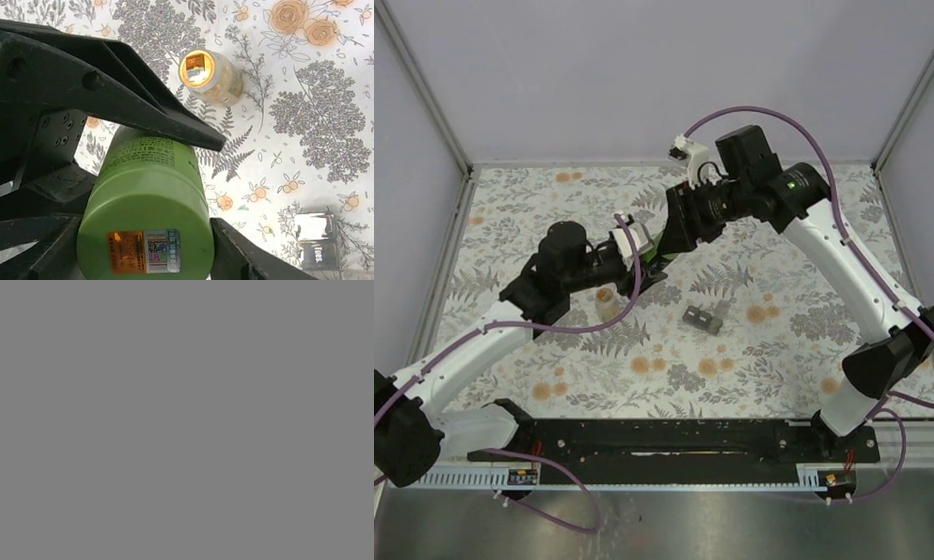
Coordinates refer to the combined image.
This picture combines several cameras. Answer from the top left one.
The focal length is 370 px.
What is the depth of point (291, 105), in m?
0.41
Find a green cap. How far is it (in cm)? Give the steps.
Location: (145, 218)
Endpoints: (87, 202), (214, 244)
Span in the image = sqrt((214 - 87)^2 + (244 - 202)^2) = 134 px
True span: about 4.8 cm
Depth = focal length * true span / span in the image = 370 * 4.8 / 134 = 13.3 cm
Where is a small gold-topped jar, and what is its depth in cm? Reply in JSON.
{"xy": [210, 77], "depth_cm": 35.1}
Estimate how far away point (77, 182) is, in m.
0.21
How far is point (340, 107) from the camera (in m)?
0.38
